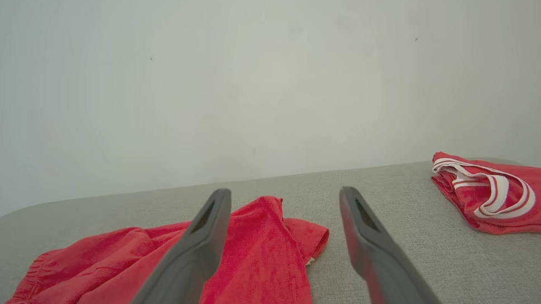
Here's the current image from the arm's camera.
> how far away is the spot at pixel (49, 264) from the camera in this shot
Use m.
0.282 meters from the camera.
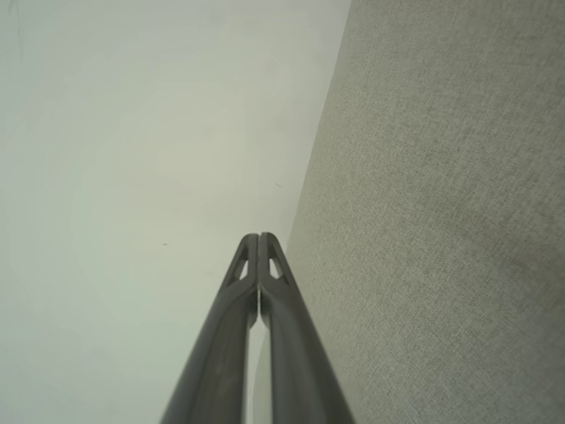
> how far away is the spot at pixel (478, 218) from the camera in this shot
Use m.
0.157 meters from the camera.
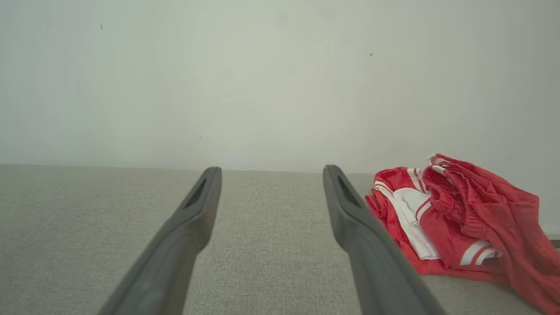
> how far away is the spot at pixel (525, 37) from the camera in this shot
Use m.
0.527 meters from the camera.
